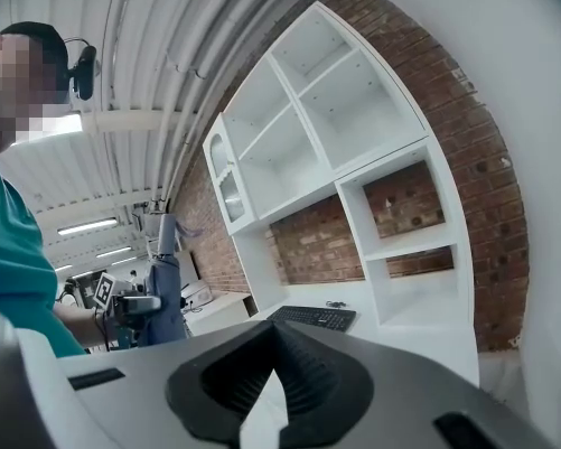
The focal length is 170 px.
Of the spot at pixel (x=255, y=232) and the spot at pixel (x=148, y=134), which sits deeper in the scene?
spot at pixel (x=148, y=134)
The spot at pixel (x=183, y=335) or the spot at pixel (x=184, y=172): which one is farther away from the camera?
spot at pixel (x=184, y=172)
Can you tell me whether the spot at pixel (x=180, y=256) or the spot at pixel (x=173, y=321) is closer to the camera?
spot at pixel (x=173, y=321)
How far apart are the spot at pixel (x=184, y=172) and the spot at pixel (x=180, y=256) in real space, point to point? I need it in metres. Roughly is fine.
1.32
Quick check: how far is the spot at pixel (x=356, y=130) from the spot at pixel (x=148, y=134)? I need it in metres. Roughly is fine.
2.29
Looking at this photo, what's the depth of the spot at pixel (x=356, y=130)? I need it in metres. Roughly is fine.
0.62
